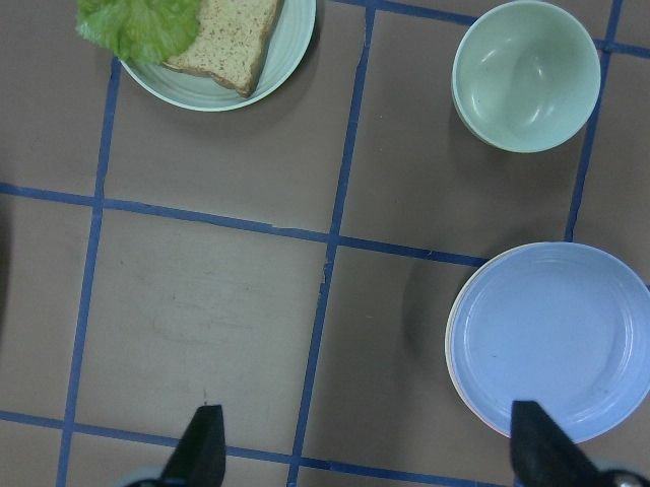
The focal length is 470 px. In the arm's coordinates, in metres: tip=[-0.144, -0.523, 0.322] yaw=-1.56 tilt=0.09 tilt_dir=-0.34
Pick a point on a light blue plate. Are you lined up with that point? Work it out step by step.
Light blue plate: pixel (549, 324)
Where the gripper would land: (332, 292)
Error right in the image ≈ 0.226 m
Error up in the image ≈ -0.038 m
Image right, in the arm's axes = (cos(yaw), sin(yaw)) = (cos(-1.56), sin(-1.56)) = (0.011, -1.000)
Image up, in the arm's axes = (-sin(yaw), cos(yaw)) = (1.000, 0.011)
Move = error right · image right + error up · image up = 0.226 · (0.011, -1.000) + (-0.038) · (1.000, 0.011) = (-0.036, -0.226) m
Target = tip + move = (-0.144, -0.523) + (-0.036, -0.226) = (-0.180, -0.749) m
Length of the move = √((-0.036)² + (-0.226)²) = 0.229 m
Lined up (within 0.02 m)? 0.229 ≥ 0.02, so no
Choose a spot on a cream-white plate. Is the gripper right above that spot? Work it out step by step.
Cream-white plate: pixel (188, 91)
Where the gripper would land: (332, 292)
Error right in the image ≈ -0.139 m
Error up in the image ≈ 0.205 m
Image right, in the arm's axes = (cos(yaw), sin(yaw)) = (cos(-1.56), sin(-1.56)) = (0.011, -1.000)
Image up, in the arm's axes = (-sin(yaw), cos(yaw)) = (1.000, 0.011)
Move = error right · image right + error up · image up = -0.139 · (0.011, -1.000) + 0.205 · (1.000, 0.011) = (0.203, 0.141) m
Target = tip + move = (-0.144, -0.523) + (0.203, 0.141) = (0.059, -0.382) m
Length of the move = √(0.203² + 0.141²) = 0.247 m
Lined up (within 0.02 m)? 0.247 ≥ 0.02, so no
